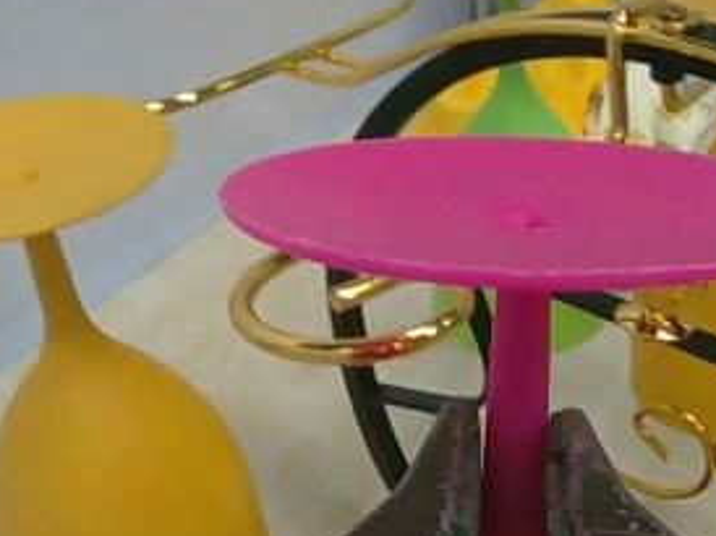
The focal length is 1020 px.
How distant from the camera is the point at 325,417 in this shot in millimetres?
567

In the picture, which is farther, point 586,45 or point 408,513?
point 586,45

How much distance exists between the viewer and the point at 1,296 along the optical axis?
2.153 feet

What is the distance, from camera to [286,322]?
644 millimetres

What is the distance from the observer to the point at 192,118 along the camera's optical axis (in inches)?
29.36

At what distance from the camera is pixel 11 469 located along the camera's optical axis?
0.960 ft

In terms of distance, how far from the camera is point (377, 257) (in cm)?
11.2

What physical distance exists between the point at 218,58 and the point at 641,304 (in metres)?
0.518

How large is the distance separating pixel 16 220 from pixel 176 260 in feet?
1.553

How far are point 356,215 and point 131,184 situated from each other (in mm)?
137

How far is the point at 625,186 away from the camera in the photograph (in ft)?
0.435

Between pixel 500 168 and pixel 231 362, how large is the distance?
48.9 cm

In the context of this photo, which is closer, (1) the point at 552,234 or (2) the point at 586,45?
(1) the point at 552,234

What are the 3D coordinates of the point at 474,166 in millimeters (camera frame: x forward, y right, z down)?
(143, 16, -14)

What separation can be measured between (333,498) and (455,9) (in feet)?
1.984

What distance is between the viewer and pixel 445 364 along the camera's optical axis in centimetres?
59.0

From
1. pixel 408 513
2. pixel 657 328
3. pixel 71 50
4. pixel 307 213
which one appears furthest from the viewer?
pixel 71 50

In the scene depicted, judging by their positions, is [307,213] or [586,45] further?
[586,45]

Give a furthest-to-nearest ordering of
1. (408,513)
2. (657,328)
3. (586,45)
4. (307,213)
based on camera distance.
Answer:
(657,328) > (586,45) > (307,213) > (408,513)

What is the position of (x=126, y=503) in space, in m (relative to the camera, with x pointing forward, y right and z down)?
(0.292, -0.063, 0.065)

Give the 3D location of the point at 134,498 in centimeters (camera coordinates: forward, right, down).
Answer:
(29.3, -6.1, 6.4)

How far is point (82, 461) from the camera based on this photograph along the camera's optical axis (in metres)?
0.289

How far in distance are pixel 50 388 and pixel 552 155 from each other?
0.620ft
